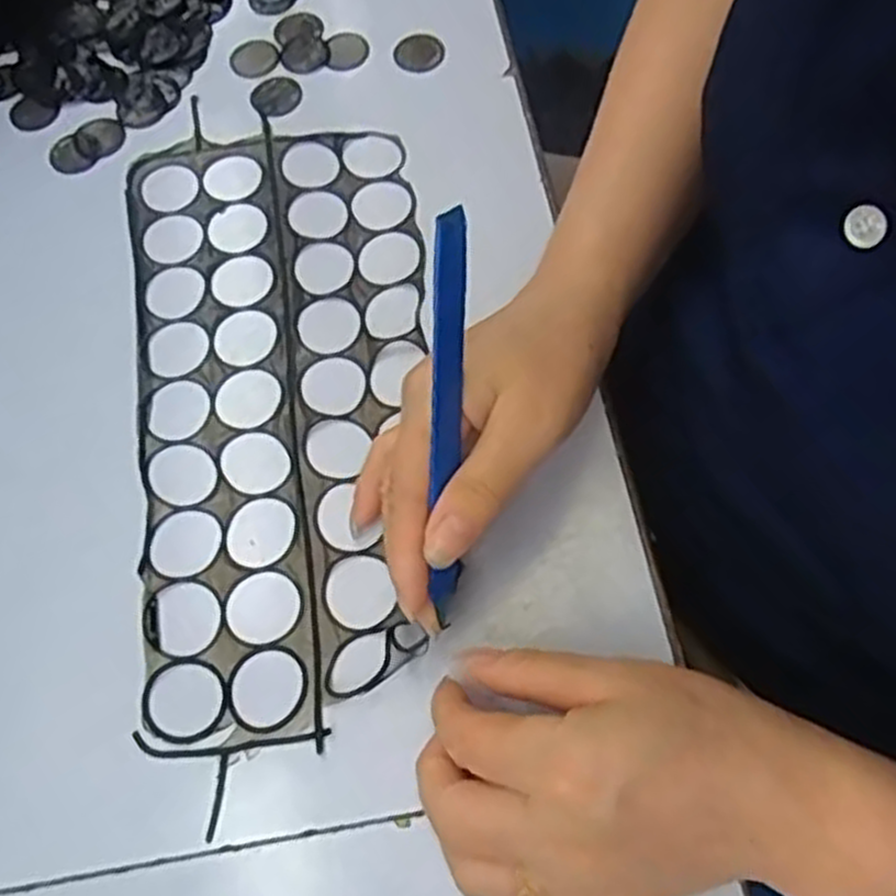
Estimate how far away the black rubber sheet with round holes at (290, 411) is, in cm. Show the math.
Opposite edges: (197, 97), (211, 840)
Physical size ≈ 34.1 cm
Size in pixels = sqrt((211 - 197)^2 + (840 - 97)^2) = 743 px
Focal length ≈ 870 px
Depth = focal length * physical size / size in pixels = 870 * 34.1 / 743 = 39.9 cm
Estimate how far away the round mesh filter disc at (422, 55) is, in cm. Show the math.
Opposite edges: (392, 54), (445, 53)
Physical size ≈ 2.9 cm
Size in pixels = sqrt((445 - 392)^2 + (54 - 53)^2) = 53 px
Depth = focal length * physical size / size in pixels = 870 * 2.9 / 53 = 47.6 cm
